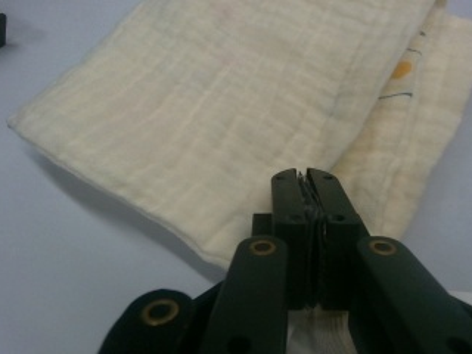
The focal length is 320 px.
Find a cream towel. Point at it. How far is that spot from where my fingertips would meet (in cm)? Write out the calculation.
Where the fingertips would meet: at (299, 195), depth ≈ 11.2 cm
Cream towel: at (223, 93), depth ≈ 15.7 cm
Ahead = object depth − fingertip depth = 15.7 − 11.2 = 4.5 cm
Right of the fingertips ≈ -3.3 cm
Down from the fingertips ≈ -4.7 cm
Straight-line distance = √(ahead² + right² + down²) = √(4.5² + (-3.3)² + (-4.7)²) = 7.3 cm
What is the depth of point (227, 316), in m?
0.05
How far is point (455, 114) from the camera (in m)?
0.12
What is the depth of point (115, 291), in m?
0.12
